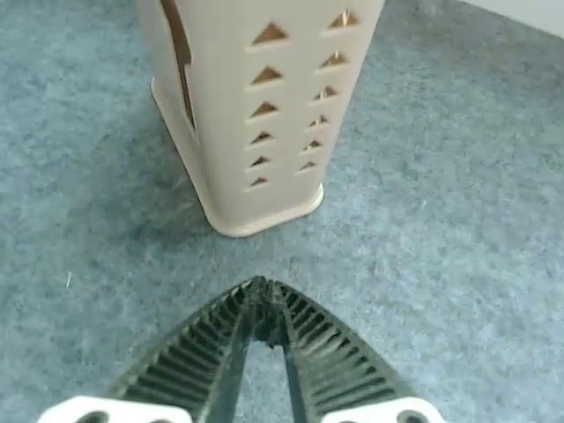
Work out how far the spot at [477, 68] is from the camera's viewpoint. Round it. 13 in.
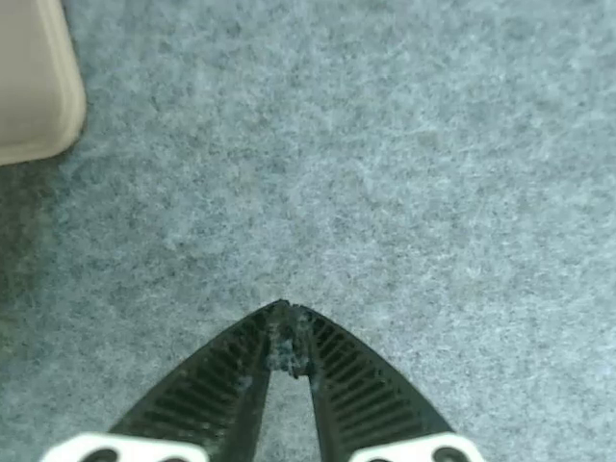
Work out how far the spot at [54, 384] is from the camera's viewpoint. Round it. 6 in.
